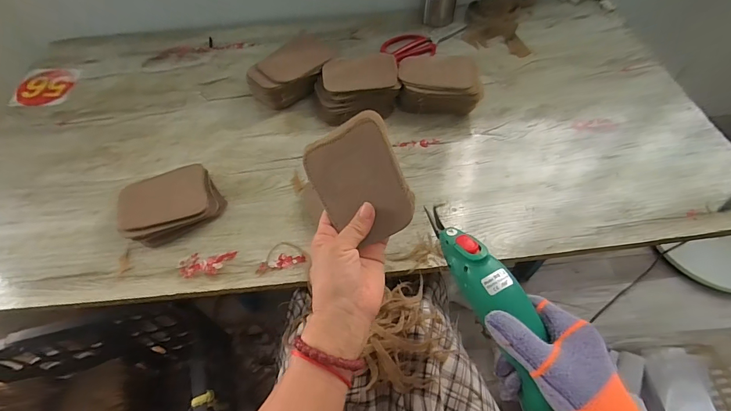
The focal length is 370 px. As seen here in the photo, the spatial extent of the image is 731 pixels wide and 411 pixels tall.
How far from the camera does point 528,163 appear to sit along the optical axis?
0.57 metres

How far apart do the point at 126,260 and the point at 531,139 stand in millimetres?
622

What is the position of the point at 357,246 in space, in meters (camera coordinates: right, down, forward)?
(-0.008, 0.039, 0.352)

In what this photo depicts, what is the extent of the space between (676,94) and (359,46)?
23.08 inches

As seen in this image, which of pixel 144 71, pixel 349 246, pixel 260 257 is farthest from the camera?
pixel 144 71

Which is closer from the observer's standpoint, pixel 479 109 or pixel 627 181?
pixel 627 181

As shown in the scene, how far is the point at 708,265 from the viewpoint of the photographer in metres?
1.05

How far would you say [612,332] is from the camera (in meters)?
0.85

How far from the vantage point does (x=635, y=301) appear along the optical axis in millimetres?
968

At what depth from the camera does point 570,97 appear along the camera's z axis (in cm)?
66.2

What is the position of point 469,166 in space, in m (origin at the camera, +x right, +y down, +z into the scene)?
(0.160, -0.061, 0.577)

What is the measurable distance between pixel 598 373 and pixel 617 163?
0.41 metres

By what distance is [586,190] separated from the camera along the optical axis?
0.54 meters

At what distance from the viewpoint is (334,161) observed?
0.38m

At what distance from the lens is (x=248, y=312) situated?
91.7cm

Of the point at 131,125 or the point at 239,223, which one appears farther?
the point at 131,125

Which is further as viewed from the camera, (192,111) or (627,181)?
(192,111)

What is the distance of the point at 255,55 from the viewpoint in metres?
0.76

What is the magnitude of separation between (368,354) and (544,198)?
334 mm

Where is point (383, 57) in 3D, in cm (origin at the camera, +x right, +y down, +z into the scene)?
(3.1, -25.6, 64.7)

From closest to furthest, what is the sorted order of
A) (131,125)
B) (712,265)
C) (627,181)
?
1. (627,181)
2. (131,125)
3. (712,265)

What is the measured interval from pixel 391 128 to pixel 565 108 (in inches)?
11.93

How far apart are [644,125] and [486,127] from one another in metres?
0.26
